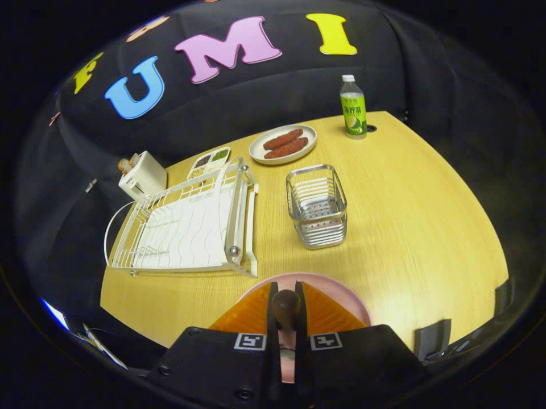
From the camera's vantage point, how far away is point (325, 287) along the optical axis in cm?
22.0

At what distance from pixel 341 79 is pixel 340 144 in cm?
37.7

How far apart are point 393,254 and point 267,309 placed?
22.1 cm

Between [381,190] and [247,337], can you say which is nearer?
[247,337]

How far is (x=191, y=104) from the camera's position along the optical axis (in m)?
0.568

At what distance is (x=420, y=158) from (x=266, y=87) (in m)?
0.560

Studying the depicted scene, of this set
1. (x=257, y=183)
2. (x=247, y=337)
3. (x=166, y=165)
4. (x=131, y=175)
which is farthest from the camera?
(x=166, y=165)

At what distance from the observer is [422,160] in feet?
1.028

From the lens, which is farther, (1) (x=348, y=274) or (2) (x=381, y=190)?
(2) (x=381, y=190)

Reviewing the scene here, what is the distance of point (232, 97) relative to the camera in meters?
0.567

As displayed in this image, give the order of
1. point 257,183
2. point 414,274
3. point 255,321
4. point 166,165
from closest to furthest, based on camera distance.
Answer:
point 255,321 → point 414,274 → point 257,183 → point 166,165

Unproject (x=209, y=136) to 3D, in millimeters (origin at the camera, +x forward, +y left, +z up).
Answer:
(696, 270, 324)

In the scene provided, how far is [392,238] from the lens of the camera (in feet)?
0.786

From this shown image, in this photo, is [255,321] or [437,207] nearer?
[255,321]

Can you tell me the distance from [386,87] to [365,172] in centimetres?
59.3

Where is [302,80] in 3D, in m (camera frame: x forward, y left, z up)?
(0.522, -0.094, 0.520)

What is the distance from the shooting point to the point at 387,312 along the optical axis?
0.171 m

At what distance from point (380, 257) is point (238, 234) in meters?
0.236

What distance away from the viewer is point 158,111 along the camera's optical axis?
56.1 centimetres

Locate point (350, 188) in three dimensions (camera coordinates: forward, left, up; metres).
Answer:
(0.334, -0.148, 0.036)

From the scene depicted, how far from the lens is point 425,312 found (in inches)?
5.58

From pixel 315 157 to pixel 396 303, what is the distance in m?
0.392

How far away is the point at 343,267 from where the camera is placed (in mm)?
241
